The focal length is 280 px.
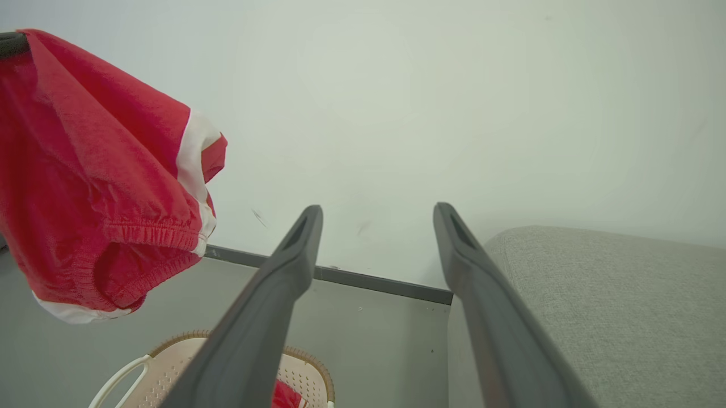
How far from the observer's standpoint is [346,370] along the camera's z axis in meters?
0.546

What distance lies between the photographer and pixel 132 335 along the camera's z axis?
0.581 meters

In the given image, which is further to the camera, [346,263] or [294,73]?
[346,263]

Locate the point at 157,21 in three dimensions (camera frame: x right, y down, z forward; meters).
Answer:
(-0.365, -0.319, 0.483)

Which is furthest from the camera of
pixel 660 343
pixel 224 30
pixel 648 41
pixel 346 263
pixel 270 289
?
pixel 346 263

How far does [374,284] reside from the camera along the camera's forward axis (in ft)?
2.307

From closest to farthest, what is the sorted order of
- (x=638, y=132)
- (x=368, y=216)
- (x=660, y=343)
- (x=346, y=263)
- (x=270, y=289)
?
(x=270, y=289) < (x=660, y=343) < (x=638, y=132) < (x=368, y=216) < (x=346, y=263)

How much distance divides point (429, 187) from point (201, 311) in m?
0.587

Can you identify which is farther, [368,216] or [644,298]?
[368,216]

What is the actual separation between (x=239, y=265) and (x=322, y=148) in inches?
17.77

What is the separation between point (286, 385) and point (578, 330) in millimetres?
424

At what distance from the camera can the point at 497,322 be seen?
0.063 metres

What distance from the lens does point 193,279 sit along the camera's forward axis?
28.49 inches

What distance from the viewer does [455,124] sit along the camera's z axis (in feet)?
1.488

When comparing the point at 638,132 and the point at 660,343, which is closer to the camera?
the point at 660,343

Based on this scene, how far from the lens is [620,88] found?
1.216 feet

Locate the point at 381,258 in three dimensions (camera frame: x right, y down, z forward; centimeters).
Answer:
(4.3, 13.5, 65.4)

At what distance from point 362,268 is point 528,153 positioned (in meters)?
0.432

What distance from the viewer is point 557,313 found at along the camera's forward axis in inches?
10.36

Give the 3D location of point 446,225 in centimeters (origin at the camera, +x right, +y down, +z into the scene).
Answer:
(2.7, 0.8, 9.1)

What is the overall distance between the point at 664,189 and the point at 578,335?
1.196 feet

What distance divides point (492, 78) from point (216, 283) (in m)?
0.755

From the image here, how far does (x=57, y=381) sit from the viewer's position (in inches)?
19.23
